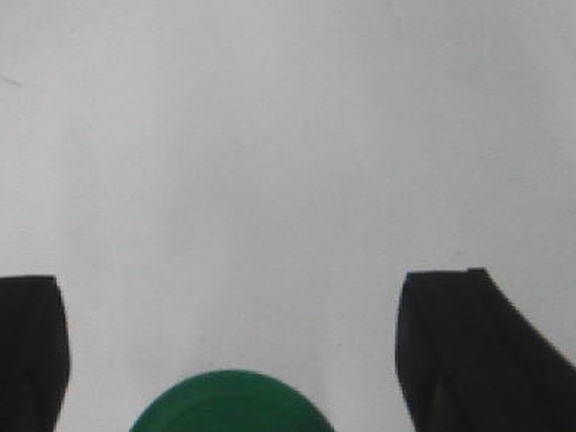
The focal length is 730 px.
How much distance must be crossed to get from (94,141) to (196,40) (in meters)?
0.047

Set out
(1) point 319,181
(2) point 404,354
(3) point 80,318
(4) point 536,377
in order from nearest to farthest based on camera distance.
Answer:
(4) point 536,377, (2) point 404,354, (3) point 80,318, (1) point 319,181

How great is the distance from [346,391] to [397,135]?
76 millimetres

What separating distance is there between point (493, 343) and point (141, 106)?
15.7 centimetres

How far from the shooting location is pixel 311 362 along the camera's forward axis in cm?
21.4

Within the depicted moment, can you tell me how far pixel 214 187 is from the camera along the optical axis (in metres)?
0.224

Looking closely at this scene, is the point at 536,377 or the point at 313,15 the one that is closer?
the point at 536,377

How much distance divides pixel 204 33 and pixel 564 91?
0.115 meters

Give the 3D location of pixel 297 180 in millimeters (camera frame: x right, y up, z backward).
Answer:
(3, 11, -225)

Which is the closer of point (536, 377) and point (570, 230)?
point (536, 377)

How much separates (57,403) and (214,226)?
0.116m

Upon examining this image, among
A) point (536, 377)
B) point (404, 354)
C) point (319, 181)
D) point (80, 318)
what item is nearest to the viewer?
point (536, 377)

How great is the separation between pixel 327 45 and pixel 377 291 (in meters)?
0.081

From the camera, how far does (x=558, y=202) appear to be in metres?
0.224

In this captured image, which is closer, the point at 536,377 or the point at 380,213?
the point at 536,377

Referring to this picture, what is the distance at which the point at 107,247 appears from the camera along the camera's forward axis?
8.42 inches

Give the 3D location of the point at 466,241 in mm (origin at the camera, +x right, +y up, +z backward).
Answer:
(51, -7, -216)

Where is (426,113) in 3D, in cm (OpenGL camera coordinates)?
(4.3, 3.2, -23.0)

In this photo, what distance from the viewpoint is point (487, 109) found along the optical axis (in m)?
0.231

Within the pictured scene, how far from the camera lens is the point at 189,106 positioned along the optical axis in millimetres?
227

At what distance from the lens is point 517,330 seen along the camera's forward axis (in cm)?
9.8

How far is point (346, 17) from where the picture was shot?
24.1 cm

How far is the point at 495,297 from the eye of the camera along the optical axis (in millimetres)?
104
